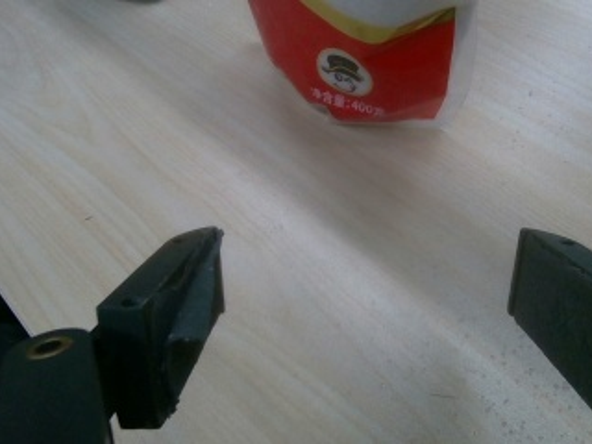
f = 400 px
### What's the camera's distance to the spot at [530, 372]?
12.3 centimetres

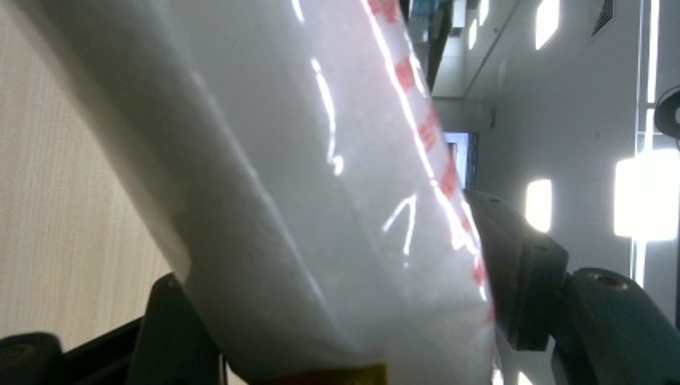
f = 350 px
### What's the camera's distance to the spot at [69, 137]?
18.3 centimetres

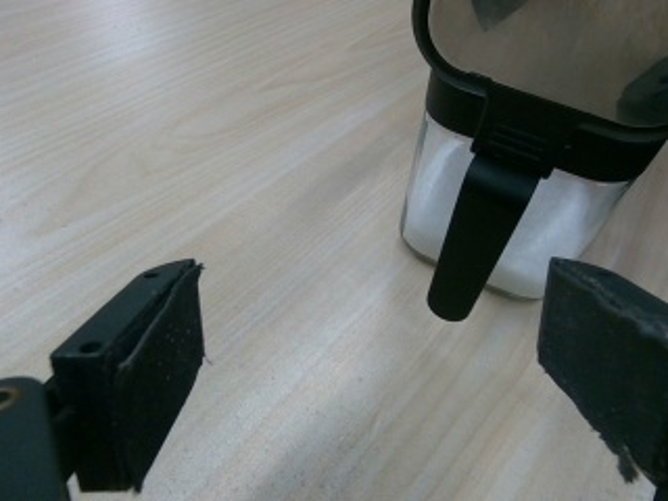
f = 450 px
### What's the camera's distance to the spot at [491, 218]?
12.9 centimetres

